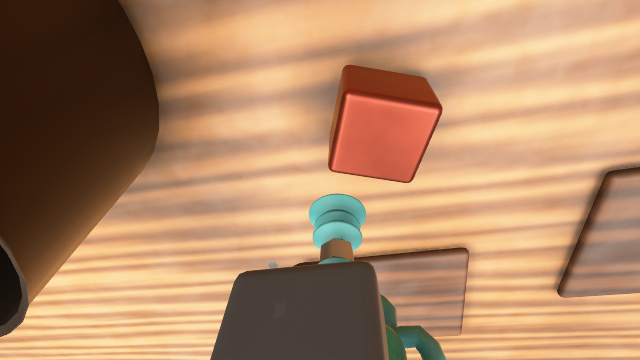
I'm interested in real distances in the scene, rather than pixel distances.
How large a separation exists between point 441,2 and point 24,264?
0.846 feet

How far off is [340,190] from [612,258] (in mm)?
276

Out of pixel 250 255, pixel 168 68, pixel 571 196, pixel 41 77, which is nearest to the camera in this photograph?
pixel 41 77

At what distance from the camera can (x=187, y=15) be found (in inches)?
7.82

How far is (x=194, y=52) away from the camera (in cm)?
21.3

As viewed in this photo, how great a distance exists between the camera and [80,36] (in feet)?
0.53

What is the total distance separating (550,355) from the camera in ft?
1.51

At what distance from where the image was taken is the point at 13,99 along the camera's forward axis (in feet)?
0.41

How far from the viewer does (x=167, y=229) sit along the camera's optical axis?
331mm

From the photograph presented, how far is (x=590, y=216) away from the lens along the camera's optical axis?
0.28 m

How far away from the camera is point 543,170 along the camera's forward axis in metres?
0.26

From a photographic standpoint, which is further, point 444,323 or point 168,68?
point 444,323

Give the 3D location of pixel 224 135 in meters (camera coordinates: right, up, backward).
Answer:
(-0.078, 0.037, -0.253)

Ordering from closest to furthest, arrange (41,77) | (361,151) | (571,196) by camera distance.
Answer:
(41,77)
(361,151)
(571,196)

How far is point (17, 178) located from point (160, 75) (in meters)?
0.12

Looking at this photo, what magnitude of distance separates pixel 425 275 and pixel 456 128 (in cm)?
17.4

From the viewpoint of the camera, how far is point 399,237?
318mm

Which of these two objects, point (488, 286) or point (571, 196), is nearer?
point (571, 196)

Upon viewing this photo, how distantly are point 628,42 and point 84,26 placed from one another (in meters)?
0.32

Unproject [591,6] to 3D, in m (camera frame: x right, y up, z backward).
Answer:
(0.161, 0.103, -0.183)

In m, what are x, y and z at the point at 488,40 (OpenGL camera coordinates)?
(0.108, 0.089, -0.198)

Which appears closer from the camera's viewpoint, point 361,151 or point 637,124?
point 361,151

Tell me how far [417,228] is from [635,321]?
0.34 meters
